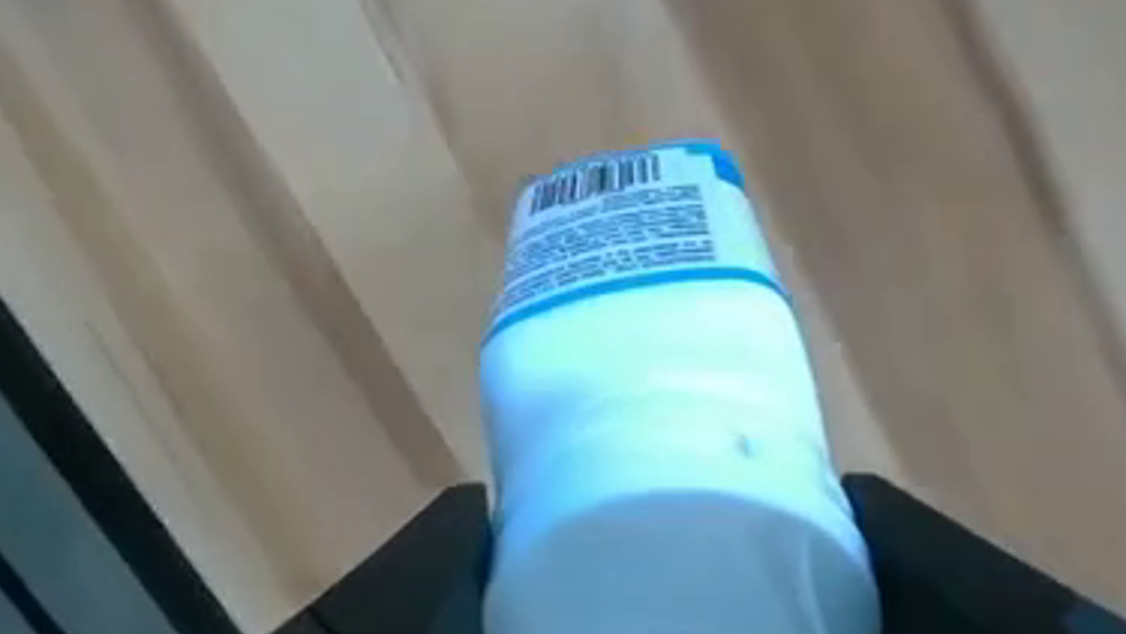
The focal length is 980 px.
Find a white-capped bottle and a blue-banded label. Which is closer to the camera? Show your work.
White-capped bottle: at (683, 599), depth ≈ 8.4 cm
Blue-banded label: at (635, 217), depth ≈ 11.4 cm
Comparison: 8.4 < 11.4
Closer: white-capped bottle
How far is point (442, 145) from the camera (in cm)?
18.7
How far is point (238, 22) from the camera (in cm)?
18.8
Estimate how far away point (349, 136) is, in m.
0.192
